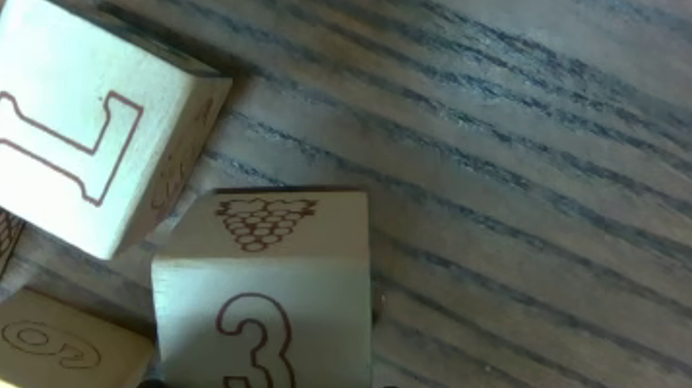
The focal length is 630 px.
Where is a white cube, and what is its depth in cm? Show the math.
Pixel: (262, 280)
Edges: (157, 313), (369, 313)
Size in pixels = 369 − 157 = 212 px
True size ≈ 2.8 cm
Distance from the camera = focal length × true size / size in pixels = 630 × 2.8 / 212 = 8.3 cm
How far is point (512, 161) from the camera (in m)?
0.11
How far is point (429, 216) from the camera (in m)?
0.12
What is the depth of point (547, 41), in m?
0.11
